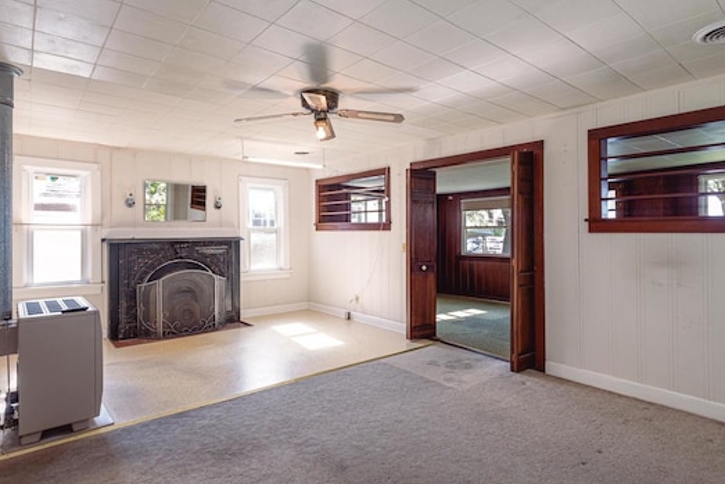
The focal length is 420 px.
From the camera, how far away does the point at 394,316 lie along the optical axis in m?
5.70

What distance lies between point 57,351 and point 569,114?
4.39m

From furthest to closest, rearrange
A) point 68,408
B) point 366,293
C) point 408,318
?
point 366,293 → point 408,318 → point 68,408

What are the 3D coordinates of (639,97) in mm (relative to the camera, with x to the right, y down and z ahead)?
(2244, -1167, 3310)

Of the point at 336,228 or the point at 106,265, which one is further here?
the point at 336,228

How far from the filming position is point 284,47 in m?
2.55

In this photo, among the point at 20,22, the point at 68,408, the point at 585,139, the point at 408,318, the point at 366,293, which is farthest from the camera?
the point at 366,293

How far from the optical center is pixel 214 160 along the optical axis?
6349mm

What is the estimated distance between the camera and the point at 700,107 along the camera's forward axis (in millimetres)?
3019

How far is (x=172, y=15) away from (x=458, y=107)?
242 centimetres

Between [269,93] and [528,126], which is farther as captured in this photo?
[528,126]

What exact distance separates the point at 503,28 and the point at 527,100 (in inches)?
54.4

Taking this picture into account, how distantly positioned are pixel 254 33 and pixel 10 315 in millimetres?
2434

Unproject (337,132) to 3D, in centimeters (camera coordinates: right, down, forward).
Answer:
(-27, -123, 473)

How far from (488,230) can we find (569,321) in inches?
205

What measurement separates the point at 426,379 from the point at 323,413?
112 centimetres

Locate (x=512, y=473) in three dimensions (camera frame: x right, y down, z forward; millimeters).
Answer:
(827, 1271, 2348)

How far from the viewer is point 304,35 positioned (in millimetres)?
2389

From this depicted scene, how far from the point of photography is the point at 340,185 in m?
6.97

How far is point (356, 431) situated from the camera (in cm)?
285

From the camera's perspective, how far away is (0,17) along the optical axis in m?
2.20

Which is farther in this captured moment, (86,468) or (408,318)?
(408,318)

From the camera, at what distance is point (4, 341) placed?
2781 mm
